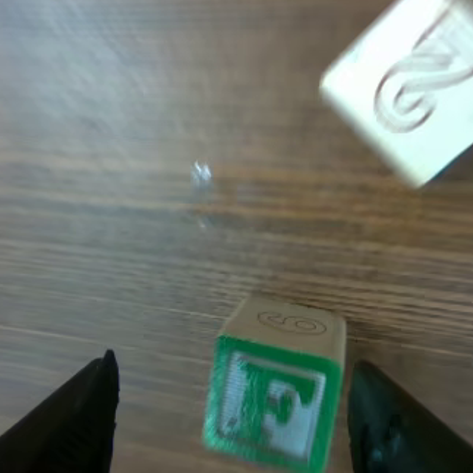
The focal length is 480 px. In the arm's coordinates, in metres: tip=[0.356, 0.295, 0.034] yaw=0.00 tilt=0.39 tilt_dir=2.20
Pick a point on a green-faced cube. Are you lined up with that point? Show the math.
Green-faced cube: pixel (274, 391)
Where the gripper would land: (247, 352)
Gap right in the picture: about 0.007 m
Gap up in the picture: about -0.008 m
Picture right, in the arm's axes = (cos(yaw), sin(yaw)) = (cos(0.00), sin(0.00)) = (1.000, 0.000)
Picture up, in the arm's axes = (-sin(yaw), cos(yaw)) = (0.000, 1.000)
Move = gap right * picture right + gap up * picture up = 0.007 * (1.000, 0.000) + (-0.008) * (0.000, 1.000) = (0.007, -0.008) m
Goal = tip + move = (0.356, 0.295) + (0.007, -0.008) = (0.363, 0.287) m
Distance to move = sqrt(0.007^2 + (-0.008)^2) = 0.011 m
Lined up (within 0.02 m)? 0.011 < 0.02, so yes
